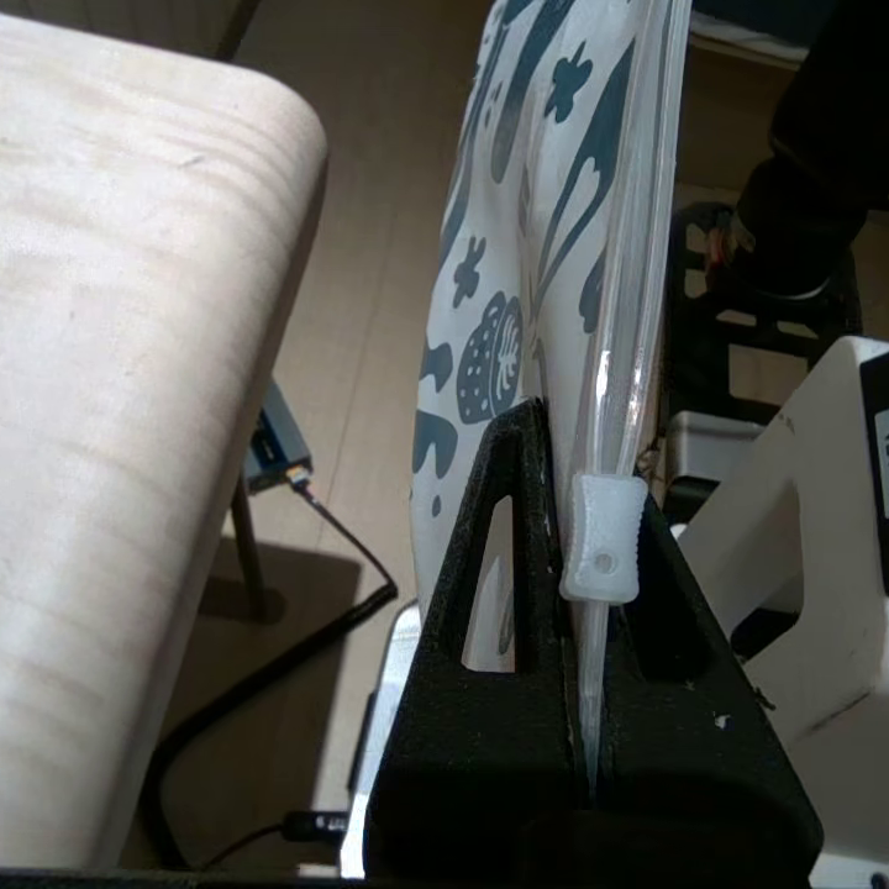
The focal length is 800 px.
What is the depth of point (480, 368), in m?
0.183
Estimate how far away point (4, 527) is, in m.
0.248
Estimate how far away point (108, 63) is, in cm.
36.1
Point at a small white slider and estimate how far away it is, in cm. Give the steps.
Position in the image: (601, 538)
Edges: (598, 602), (610, 474)
Size in pixels = √((610 − 598)² + (602 − 474)²) = 129 px
Physical size ≈ 1.5 cm
Distance = focal length × physical size ÷ size in pixels = 800 × 1.5 ÷ 129 = 9.3 cm
